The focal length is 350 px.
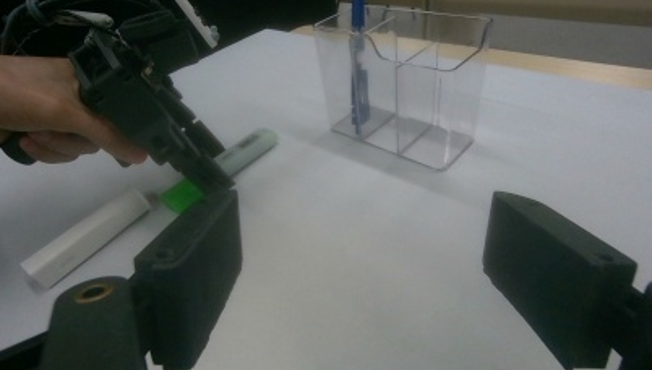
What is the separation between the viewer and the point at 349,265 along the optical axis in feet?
0.756

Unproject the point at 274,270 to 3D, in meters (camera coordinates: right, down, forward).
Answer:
(-0.034, 0.057, 0.236)

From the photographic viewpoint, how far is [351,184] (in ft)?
0.955

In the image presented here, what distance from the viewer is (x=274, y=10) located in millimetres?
1226

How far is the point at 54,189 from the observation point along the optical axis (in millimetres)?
346

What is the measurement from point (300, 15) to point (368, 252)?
1291mm

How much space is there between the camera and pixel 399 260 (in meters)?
0.228

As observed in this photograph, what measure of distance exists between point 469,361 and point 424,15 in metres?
0.248

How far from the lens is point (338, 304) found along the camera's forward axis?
0.690ft

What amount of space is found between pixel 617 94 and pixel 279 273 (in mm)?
359

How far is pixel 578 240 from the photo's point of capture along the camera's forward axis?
0.071 m

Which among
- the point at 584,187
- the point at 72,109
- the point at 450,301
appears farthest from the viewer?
the point at 584,187

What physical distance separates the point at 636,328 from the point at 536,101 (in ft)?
1.123

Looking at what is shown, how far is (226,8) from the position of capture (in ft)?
3.565

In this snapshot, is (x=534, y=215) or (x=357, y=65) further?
(x=357, y=65)

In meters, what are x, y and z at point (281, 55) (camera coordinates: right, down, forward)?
(-0.066, -0.193, 0.529)

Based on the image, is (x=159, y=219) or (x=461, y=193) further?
(x=159, y=219)
